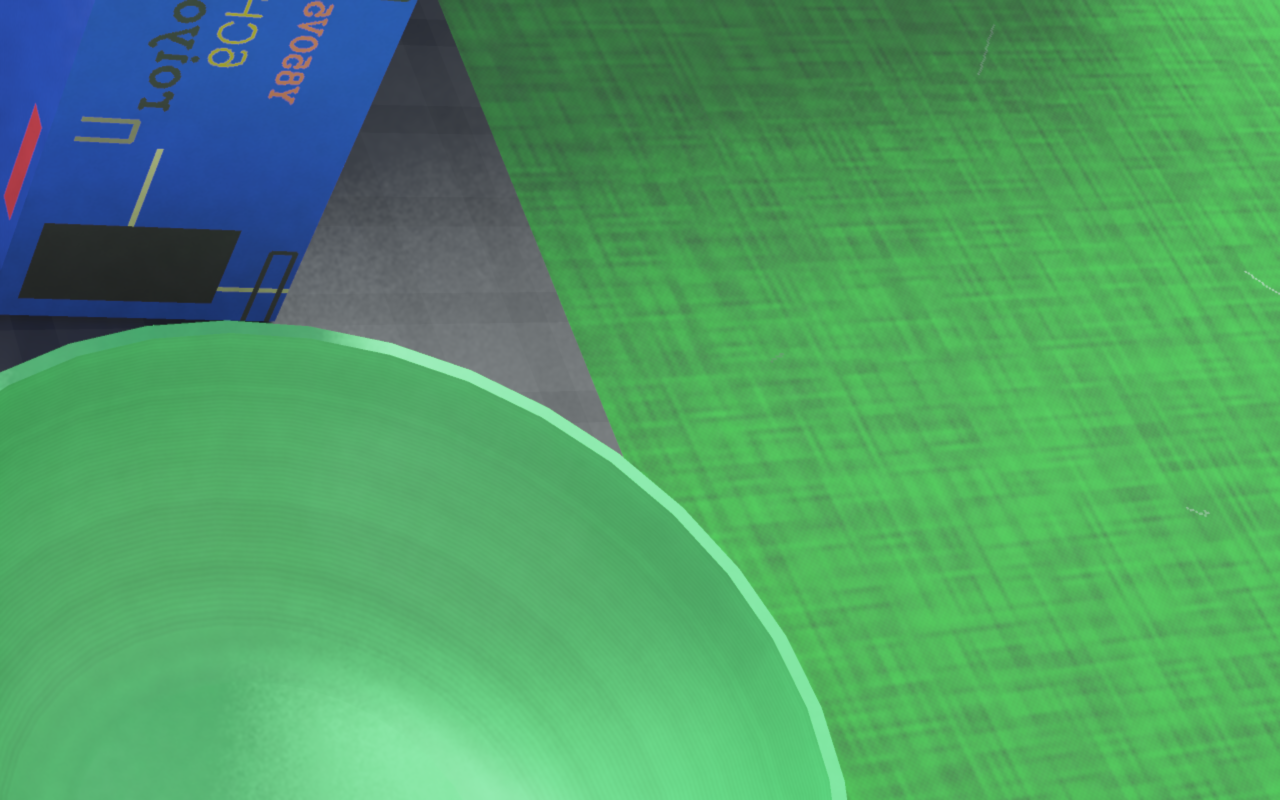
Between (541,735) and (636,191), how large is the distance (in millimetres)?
167

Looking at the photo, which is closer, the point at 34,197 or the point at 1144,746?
the point at 34,197

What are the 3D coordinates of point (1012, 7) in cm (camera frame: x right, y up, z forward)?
(9.5, 10.0, 83.8)

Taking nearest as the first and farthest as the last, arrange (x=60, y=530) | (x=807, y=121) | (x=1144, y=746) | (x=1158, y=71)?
(x=60, y=530) < (x=1144, y=746) < (x=807, y=121) < (x=1158, y=71)

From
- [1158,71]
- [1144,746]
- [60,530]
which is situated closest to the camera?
[60,530]

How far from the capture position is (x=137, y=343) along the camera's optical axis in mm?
592

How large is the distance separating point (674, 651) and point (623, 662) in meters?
0.01

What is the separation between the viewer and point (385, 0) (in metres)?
0.60

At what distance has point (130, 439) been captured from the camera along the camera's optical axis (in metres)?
0.60

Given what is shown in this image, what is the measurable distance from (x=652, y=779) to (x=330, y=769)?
0.06 meters

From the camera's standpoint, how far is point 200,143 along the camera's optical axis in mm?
619

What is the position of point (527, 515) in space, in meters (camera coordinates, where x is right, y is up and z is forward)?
(-0.021, -0.022, 0.621)

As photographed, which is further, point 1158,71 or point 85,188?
point 1158,71

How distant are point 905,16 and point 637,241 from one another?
0.420 feet

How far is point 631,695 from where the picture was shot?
0.61 metres

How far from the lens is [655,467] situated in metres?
0.69

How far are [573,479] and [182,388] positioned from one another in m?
0.07

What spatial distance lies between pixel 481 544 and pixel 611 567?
0.03 metres

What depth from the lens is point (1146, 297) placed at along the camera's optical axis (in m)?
0.78

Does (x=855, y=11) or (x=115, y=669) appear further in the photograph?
(x=855, y=11)

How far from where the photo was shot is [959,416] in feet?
2.40

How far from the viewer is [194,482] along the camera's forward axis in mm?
606

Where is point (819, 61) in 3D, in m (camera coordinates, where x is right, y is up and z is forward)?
(0.043, 0.082, 0.794)
